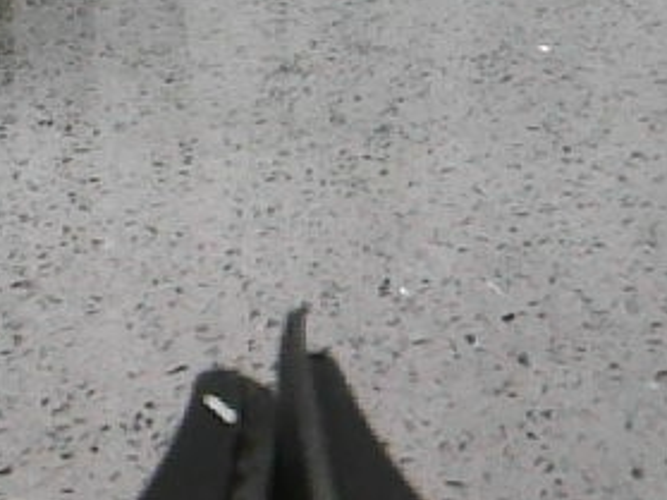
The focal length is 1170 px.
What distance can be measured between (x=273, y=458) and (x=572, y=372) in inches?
4.82

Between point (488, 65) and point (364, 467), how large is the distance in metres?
0.218

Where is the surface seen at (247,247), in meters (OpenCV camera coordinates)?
(-0.017, 0.000, 0.236)

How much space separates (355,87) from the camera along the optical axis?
289 mm

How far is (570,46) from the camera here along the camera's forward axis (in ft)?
1.012

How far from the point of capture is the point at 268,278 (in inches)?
9.01

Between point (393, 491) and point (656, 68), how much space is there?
23.2 cm

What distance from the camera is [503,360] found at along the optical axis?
21.4cm

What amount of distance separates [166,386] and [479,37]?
0.150 meters

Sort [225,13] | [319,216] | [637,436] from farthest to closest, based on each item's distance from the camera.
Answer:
[225,13], [319,216], [637,436]

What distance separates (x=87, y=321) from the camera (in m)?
0.217

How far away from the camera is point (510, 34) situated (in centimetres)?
31.2

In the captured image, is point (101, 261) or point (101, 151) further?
point (101, 151)

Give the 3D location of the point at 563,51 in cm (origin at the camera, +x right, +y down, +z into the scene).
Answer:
(5.9, -5.1, 30.6)

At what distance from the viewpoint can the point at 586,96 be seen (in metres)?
0.288

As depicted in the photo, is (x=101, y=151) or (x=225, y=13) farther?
(x=225, y=13)

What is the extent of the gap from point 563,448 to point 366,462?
0.362 ft

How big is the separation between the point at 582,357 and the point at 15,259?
0.109 metres

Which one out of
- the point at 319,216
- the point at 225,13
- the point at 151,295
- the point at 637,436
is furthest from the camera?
the point at 225,13

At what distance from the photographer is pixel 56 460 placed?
0.191 m

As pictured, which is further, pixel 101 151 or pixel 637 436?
pixel 101 151

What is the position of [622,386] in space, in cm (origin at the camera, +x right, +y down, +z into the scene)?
(4.9, 2.3, 21.0)

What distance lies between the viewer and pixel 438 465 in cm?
19.4
